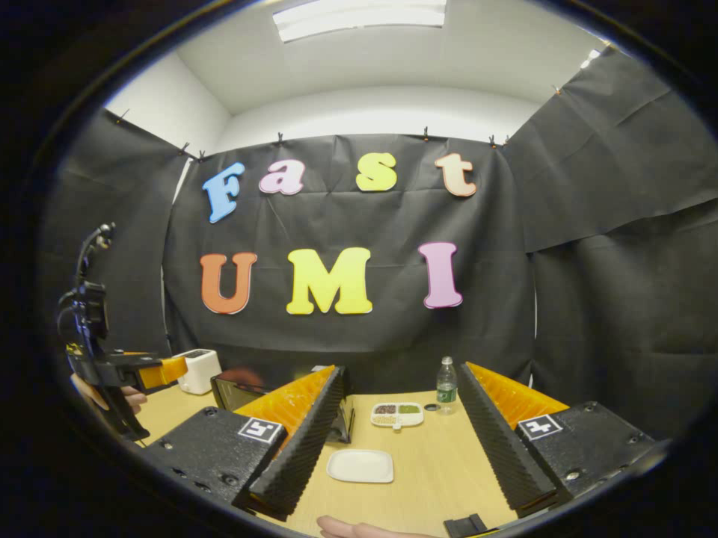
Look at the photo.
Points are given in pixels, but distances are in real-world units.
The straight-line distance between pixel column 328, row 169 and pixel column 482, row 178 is 764mm.
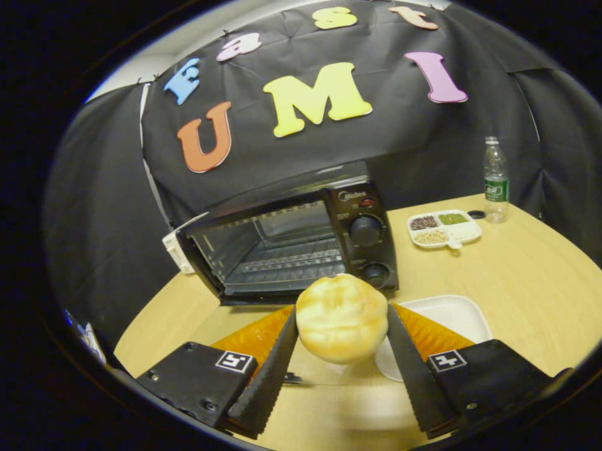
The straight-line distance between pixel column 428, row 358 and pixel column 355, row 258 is 202mm.
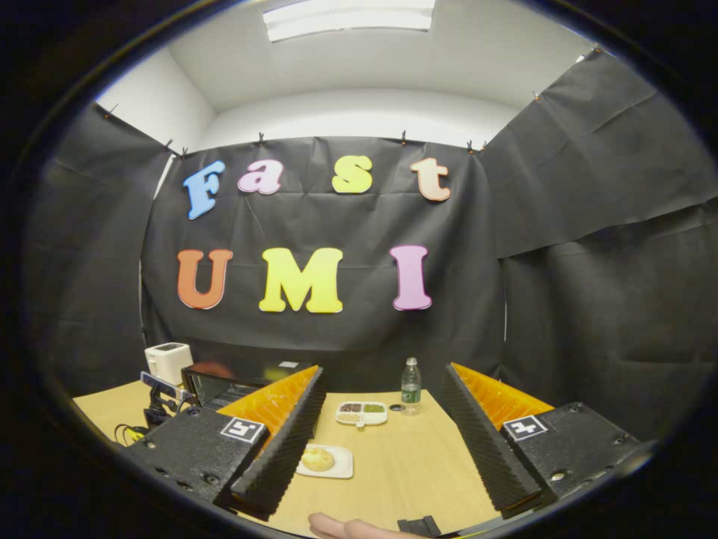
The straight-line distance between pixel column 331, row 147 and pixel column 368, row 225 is 555mm.
